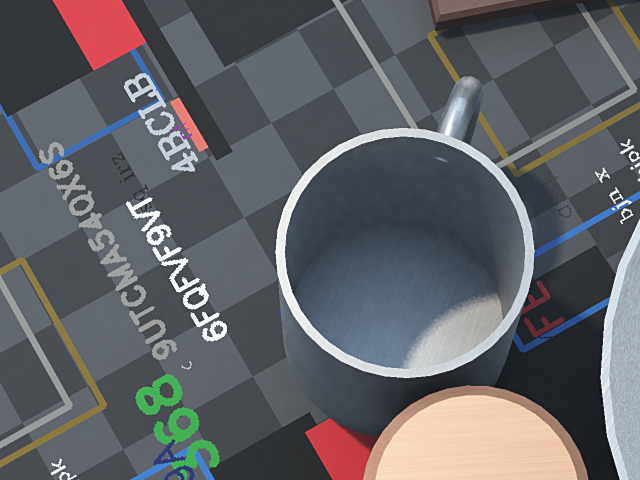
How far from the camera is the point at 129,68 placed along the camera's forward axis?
926mm

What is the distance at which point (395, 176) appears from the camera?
84.7 centimetres

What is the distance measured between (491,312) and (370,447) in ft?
0.222

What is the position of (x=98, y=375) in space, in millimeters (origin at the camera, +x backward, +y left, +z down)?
(-894, 82, 50)

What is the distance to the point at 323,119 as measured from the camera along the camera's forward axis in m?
0.920

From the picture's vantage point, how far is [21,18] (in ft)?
3.056

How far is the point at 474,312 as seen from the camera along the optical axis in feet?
2.939

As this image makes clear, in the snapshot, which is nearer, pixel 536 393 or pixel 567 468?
pixel 567 468

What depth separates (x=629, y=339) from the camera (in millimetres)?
864

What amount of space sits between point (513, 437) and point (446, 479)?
26 mm

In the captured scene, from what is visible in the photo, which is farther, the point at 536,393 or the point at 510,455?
the point at 536,393

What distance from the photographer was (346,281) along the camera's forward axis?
0.899 metres

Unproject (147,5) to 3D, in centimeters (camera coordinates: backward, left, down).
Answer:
(-93.2, 6.7, -9.1)

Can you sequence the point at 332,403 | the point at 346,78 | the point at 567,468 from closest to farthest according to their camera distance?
the point at 567,468
the point at 332,403
the point at 346,78

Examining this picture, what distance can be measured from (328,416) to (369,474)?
115 millimetres

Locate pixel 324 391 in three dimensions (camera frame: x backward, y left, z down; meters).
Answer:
(-0.850, -0.002, 0.054)

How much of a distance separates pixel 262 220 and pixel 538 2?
13.5 cm

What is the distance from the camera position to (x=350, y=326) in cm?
89.5

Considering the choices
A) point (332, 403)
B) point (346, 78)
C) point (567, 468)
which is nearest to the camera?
point (567, 468)

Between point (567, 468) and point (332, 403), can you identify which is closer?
point (567, 468)

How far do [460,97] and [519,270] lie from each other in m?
0.063

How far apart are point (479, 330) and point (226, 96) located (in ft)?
0.438

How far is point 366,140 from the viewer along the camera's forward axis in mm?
802
